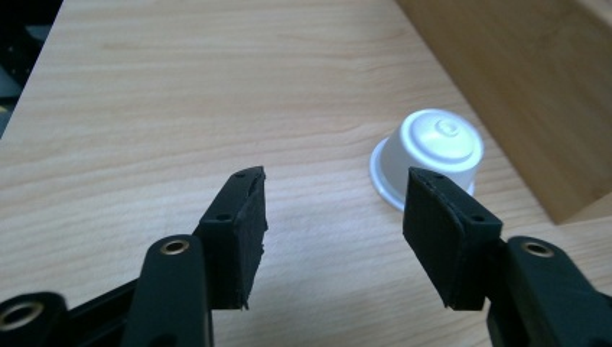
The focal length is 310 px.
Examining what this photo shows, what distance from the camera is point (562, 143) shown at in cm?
14.4

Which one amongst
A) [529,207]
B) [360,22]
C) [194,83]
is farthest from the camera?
[360,22]

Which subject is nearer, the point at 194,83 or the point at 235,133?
the point at 235,133

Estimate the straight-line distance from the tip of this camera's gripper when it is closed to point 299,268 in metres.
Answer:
0.04

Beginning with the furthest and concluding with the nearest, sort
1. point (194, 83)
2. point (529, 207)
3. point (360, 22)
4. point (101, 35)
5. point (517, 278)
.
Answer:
point (360, 22) > point (101, 35) > point (194, 83) > point (529, 207) > point (517, 278)

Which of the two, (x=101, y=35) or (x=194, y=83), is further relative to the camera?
(x=101, y=35)

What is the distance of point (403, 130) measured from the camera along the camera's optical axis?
144 millimetres

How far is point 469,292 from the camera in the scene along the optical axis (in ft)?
0.24

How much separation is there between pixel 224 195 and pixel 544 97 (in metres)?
0.16

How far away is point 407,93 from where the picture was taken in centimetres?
20.2

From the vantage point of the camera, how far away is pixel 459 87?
205 mm

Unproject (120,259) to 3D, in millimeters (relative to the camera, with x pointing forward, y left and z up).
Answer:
(131, 78, -36)

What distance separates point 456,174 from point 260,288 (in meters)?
0.10

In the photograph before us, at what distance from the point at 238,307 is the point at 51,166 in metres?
0.14

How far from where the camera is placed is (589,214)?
14.9 cm

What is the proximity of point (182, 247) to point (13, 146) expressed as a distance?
15.7 cm

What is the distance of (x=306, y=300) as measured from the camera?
12.8cm

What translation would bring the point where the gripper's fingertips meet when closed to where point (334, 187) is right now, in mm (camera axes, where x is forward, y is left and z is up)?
(45, -5, 1)

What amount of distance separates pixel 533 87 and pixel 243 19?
0.643 ft

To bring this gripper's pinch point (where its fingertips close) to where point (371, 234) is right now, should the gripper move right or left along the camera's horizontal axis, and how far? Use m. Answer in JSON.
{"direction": "right", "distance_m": 0.021}

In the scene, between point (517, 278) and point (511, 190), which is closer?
point (517, 278)

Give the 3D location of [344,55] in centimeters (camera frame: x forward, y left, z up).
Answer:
(22.0, -2.7, 8.3)

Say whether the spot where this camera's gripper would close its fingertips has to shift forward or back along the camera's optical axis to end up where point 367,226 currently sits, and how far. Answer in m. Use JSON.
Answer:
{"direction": "forward", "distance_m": 0.034}

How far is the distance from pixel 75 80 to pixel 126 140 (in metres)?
0.06

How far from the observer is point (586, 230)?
154mm

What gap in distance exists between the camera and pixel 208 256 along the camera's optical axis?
7.1 centimetres

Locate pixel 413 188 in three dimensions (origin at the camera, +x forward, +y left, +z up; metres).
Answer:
(0.093, -0.032, -0.004)
